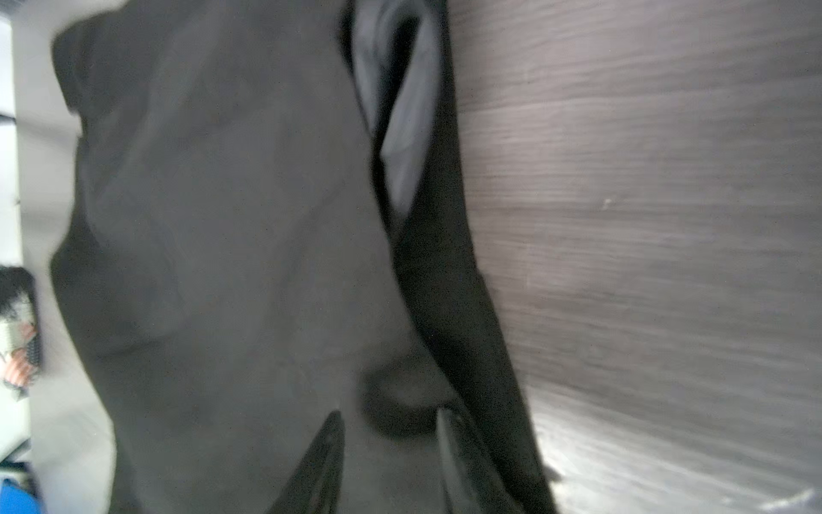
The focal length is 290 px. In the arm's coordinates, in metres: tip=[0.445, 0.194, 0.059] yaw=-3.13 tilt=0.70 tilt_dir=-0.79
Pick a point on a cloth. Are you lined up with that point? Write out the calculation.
Cloth: at (269, 288)
Spot straight below the gripper: (434, 380)
Offset right in the picture: about -0.068 m
Offset up in the picture: about 0.039 m
Picture right, in the arm's axes = (cos(yaw), sin(yaw)) = (cos(-3.13), sin(-3.13)) = (-1.000, -0.012)
Picture up, in the arm's axes = (-sin(yaw), cos(yaw)) = (0.012, -1.000)
Move = offset right * picture right + offset up * picture up = -0.068 * (-1.000, -0.012) + 0.039 * (0.012, -1.000) = (0.068, -0.038) m
New position = tip + move = (0.445, 0.194) + (0.068, -0.038) = (0.513, 0.156) m
Length of the move = sqrt(0.068^2 + (-0.038)^2) = 0.078 m
Lined up (within 0.02 m)? 0.078 >= 0.02, so no
